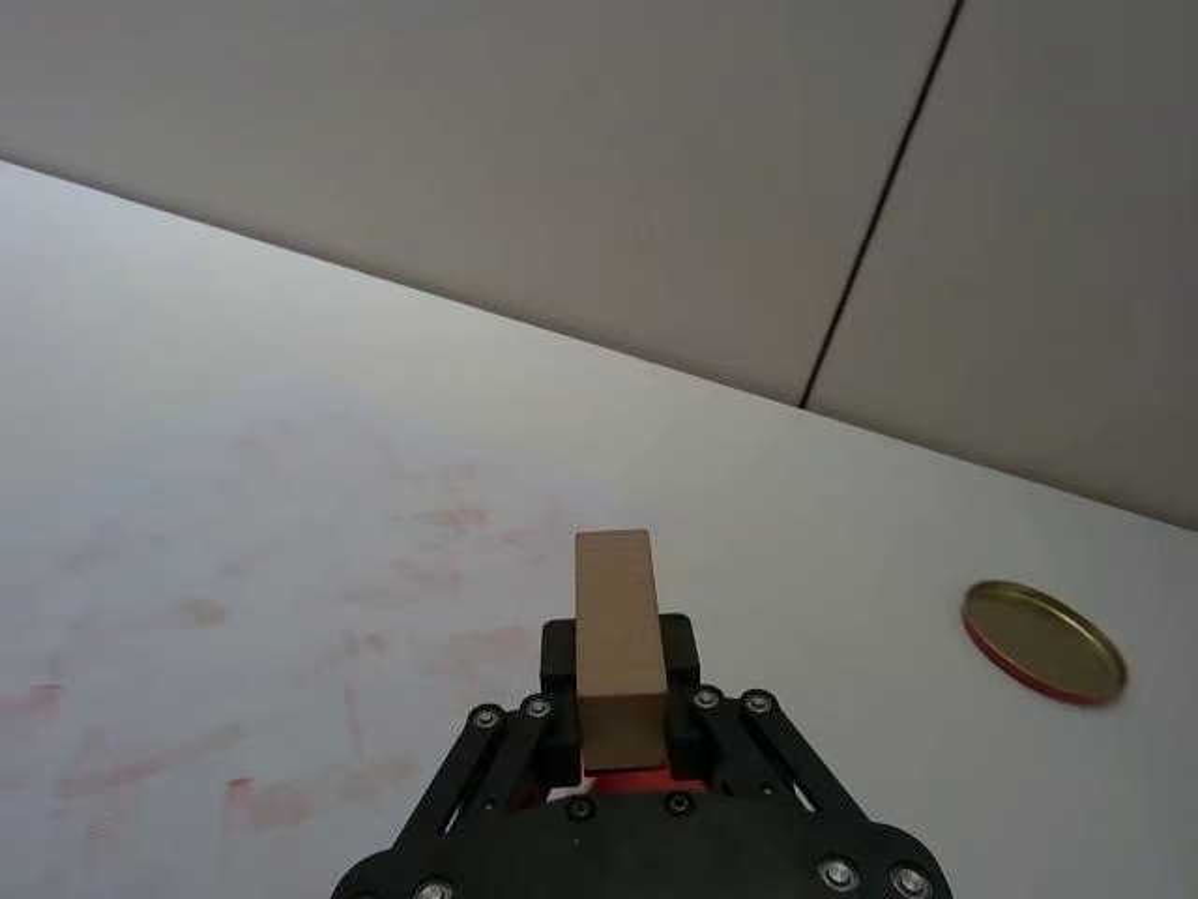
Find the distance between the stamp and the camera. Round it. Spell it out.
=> sixteen centimetres
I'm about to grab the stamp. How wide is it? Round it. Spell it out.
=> two centimetres
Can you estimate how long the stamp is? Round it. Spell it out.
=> five centimetres
